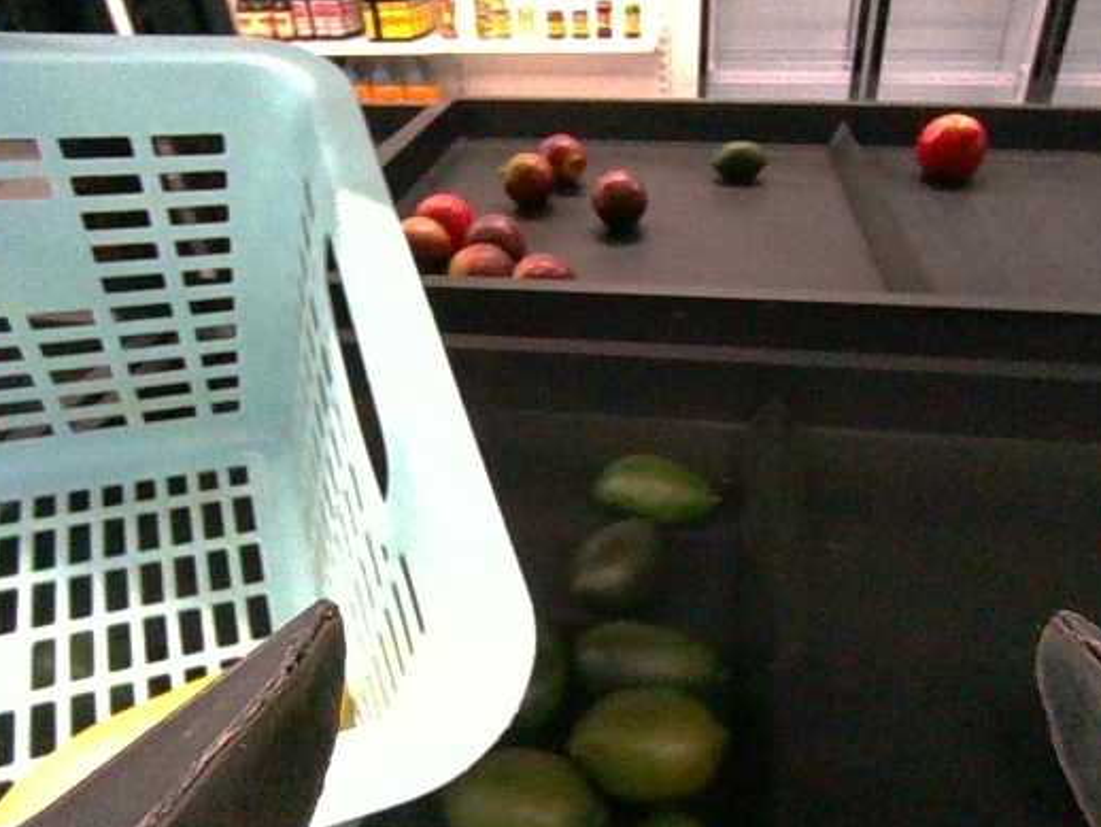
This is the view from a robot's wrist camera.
estimated width of the avocado at [647, 740]: 6.2 cm
farthest of the avocado at [647, 740] and the dark green fruit at [742, 164]: the dark green fruit
the avocado at [647, 740] length estimate: 8.9 cm
straight-line distance the dark green fruit at [742, 164] to the basket at [198, 311]: 100.6 cm
